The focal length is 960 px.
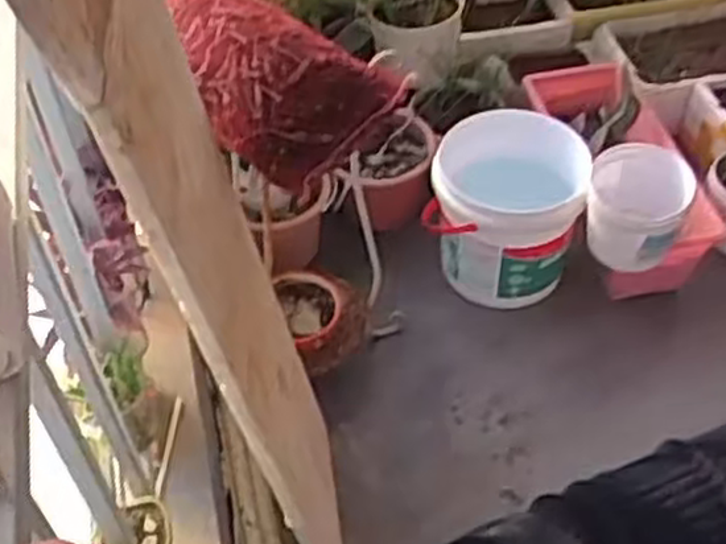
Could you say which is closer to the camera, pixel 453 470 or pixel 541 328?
pixel 453 470

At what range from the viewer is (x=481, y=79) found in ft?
6.517

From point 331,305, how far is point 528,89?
0.649 meters

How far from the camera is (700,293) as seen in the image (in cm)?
175.7

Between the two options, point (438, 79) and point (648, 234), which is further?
point (438, 79)

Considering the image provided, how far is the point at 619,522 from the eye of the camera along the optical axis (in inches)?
11.94

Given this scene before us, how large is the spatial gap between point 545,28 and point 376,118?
1.084 meters

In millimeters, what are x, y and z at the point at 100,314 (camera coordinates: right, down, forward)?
(-281, 46, 1026)

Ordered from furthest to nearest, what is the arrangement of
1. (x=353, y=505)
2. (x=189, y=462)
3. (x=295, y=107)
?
(x=353, y=505) > (x=189, y=462) > (x=295, y=107)

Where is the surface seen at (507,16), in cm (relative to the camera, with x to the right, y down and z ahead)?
(31.6, -55.9, 208.3)

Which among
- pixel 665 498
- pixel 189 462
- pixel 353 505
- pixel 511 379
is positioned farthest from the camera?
pixel 511 379

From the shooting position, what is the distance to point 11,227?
0.657 metres

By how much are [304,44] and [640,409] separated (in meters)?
0.879

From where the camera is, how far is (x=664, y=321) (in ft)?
5.682

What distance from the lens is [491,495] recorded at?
147.9cm

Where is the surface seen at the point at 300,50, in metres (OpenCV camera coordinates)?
(-0.073, -0.257, 1.106)

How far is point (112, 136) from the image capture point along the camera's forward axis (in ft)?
2.244

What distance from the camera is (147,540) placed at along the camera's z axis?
1003mm

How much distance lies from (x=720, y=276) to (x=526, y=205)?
16.75 inches

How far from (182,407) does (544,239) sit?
2.223ft

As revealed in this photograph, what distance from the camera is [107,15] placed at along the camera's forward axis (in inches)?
28.86

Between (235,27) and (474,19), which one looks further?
(474,19)

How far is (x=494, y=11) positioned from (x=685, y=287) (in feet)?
2.445
